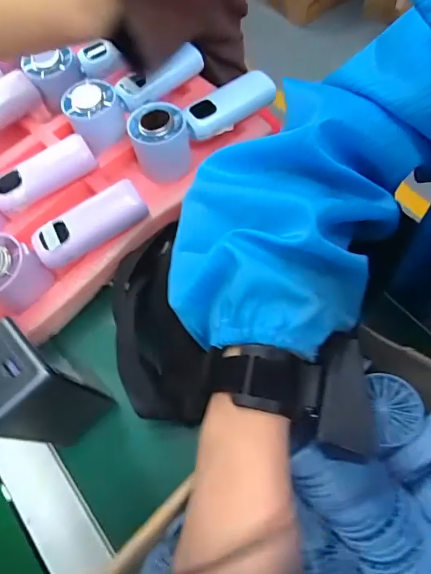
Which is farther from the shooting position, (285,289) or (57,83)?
(57,83)

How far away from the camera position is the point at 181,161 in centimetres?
43.1

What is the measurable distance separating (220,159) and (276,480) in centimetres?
20.6

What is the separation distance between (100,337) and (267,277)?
0.208 m

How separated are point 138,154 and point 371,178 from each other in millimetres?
241

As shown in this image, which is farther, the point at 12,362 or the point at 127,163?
the point at 127,163

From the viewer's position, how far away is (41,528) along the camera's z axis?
33.1 centimetres

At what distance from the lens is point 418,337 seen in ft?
1.194

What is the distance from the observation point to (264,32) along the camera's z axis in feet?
5.363

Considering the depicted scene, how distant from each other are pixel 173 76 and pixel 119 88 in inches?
2.34

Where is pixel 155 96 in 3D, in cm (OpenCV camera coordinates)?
(-6.4, -20.3, 44.2)

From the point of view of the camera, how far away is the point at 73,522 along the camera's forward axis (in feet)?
1.086

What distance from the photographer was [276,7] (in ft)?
5.333

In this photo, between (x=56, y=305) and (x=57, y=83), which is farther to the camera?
(x=57, y=83)

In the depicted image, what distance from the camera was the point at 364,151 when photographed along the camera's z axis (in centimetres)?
25.8

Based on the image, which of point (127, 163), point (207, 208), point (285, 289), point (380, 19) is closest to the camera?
point (285, 289)

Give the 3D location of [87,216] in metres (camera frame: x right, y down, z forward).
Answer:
(-0.109, -0.061, 0.364)

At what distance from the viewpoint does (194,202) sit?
0.991 ft

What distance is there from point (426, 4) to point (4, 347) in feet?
0.915

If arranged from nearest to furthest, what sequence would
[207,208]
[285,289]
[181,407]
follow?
[285,289] < [207,208] < [181,407]

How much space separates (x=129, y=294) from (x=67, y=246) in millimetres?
65

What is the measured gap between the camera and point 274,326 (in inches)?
9.64

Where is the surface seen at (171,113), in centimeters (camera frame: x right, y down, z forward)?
(-4.1, -16.4, 39.3)
